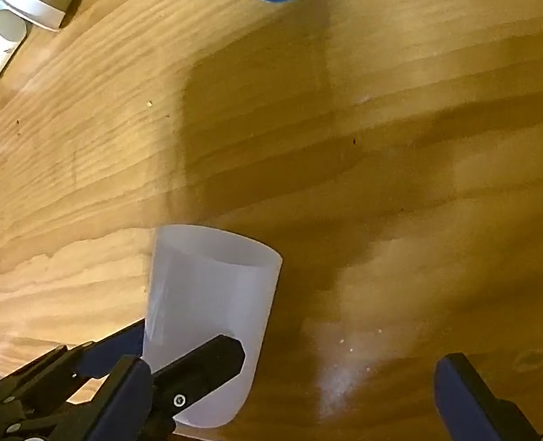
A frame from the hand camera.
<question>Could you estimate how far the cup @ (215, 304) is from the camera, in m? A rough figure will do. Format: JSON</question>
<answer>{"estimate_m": 0.17}</answer>
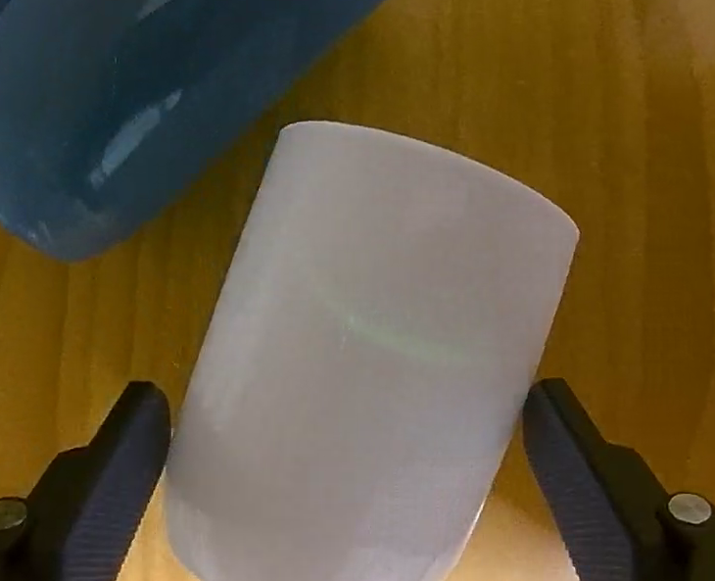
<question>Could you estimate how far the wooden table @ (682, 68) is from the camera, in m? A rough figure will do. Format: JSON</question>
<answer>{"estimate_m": 0.15}</answer>
